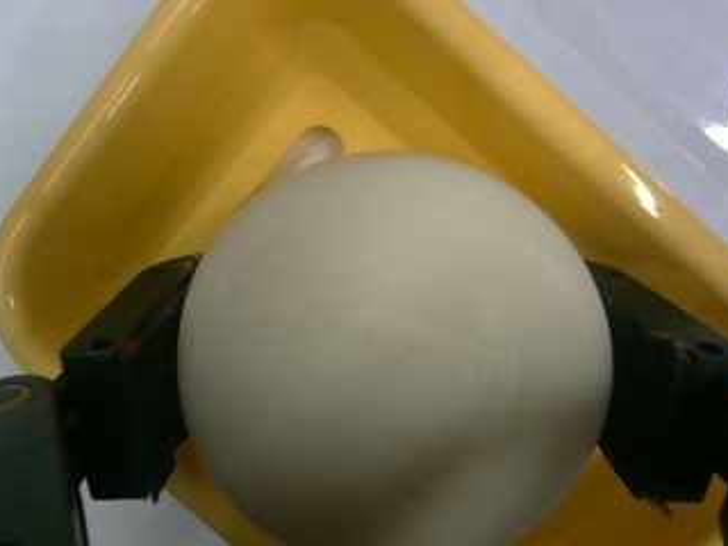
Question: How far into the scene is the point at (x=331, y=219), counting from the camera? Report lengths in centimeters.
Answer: Close to 7.1 centimeters.

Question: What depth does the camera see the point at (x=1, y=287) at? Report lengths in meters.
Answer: Around 0.078 meters.

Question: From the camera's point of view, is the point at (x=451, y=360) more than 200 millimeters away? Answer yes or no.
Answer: no

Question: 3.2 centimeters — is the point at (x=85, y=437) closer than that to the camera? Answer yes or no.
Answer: no

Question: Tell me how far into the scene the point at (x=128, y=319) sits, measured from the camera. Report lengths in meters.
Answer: 0.072 meters.

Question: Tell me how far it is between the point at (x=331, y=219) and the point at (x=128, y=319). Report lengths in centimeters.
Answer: I get 3.4 centimeters.

